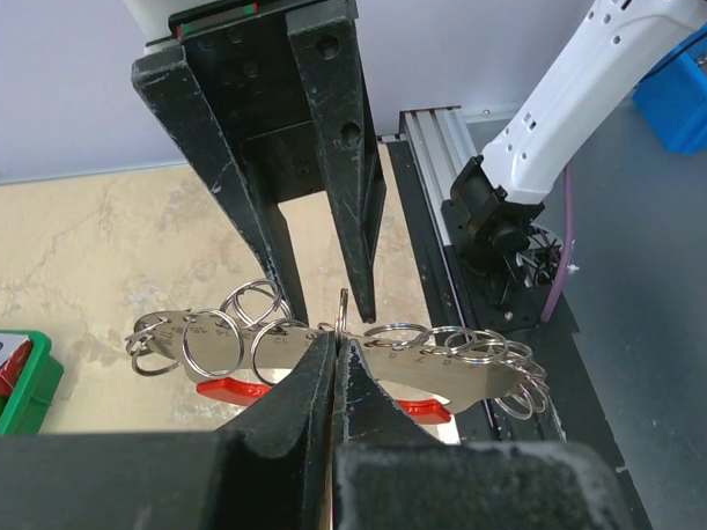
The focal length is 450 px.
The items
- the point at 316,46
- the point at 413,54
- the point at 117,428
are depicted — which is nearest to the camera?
the point at 316,46

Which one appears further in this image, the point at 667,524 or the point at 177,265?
the point at 177,265

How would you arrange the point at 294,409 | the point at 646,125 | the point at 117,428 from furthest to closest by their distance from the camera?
the point at 646,125 → the point at 117,428 → the point at 294,409

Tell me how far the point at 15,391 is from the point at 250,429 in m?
0.480

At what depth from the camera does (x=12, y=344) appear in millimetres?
444

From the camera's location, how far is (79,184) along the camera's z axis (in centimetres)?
66.9

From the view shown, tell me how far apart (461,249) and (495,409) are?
19.5 cm

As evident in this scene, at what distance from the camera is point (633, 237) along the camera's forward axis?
0.574m

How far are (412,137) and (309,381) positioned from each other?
64.9 cm

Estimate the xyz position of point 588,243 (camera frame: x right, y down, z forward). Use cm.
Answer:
(30.3, -2.8, 57.2)

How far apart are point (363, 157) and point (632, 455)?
1.430 ft

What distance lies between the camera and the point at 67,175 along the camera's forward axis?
2.385 ft

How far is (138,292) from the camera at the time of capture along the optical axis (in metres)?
0.562

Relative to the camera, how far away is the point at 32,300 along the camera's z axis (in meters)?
0.560

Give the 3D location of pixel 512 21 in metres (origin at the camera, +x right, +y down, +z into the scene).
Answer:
(0.219, -0.337, 0.618)

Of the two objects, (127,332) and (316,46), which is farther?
(127,332)

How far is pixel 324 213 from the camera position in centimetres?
62.4

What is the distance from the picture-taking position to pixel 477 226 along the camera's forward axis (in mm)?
453

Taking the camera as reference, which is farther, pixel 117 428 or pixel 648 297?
pixel 648 297

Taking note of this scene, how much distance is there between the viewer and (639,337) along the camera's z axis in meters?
0.498

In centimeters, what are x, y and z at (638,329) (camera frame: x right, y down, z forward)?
(32.5, 7.3, 50.3)

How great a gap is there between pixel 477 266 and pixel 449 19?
0.341 meters

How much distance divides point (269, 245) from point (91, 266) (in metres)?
0.503
